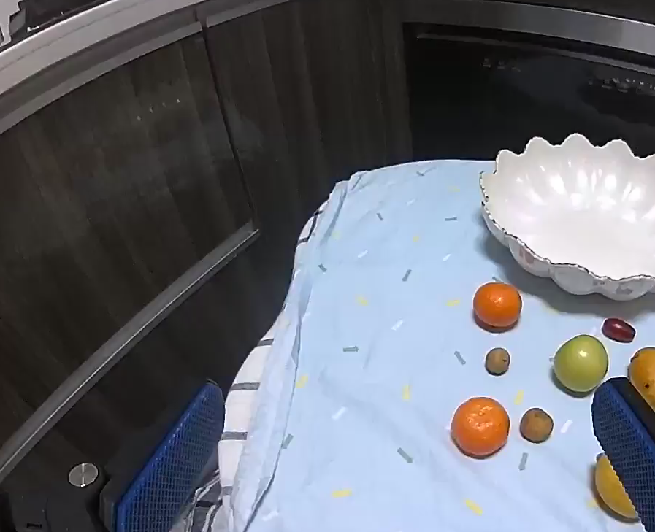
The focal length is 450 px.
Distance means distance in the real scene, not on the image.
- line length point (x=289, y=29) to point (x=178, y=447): 0.667 m
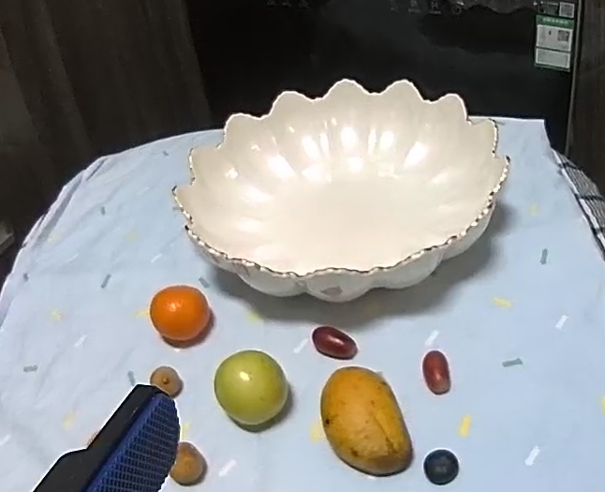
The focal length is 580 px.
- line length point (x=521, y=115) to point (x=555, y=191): 0.212 m
